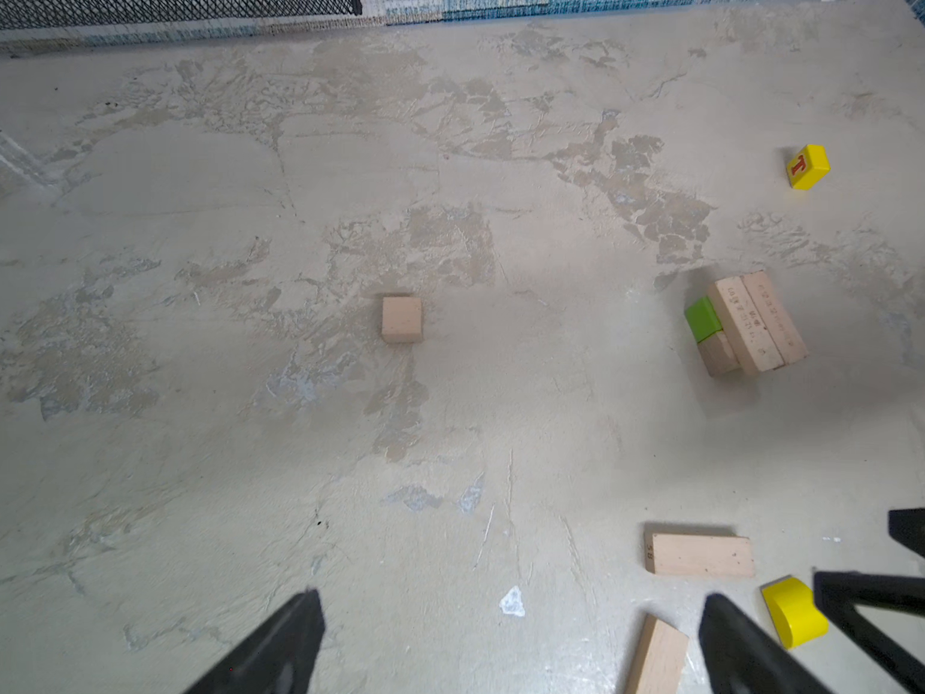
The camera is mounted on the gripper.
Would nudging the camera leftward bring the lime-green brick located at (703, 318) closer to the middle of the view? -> no
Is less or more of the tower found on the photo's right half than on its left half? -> more
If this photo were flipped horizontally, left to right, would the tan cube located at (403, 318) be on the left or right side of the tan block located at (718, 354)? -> right
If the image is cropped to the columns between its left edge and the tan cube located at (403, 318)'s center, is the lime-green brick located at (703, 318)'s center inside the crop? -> no
